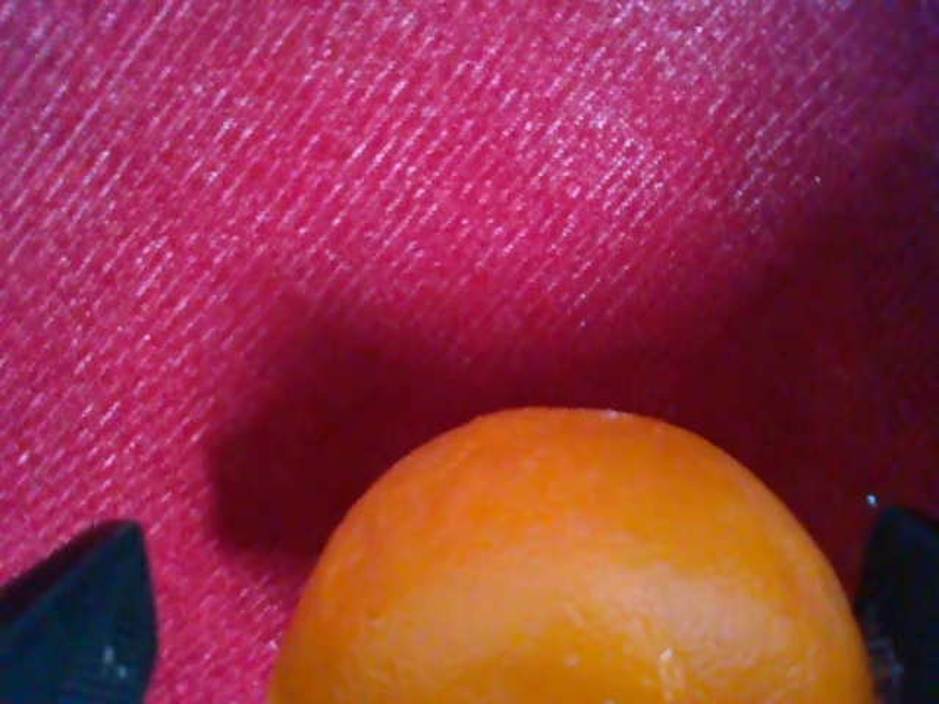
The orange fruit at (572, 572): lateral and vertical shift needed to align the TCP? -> Adjust 0.6cm to the right and 2.0cm up.
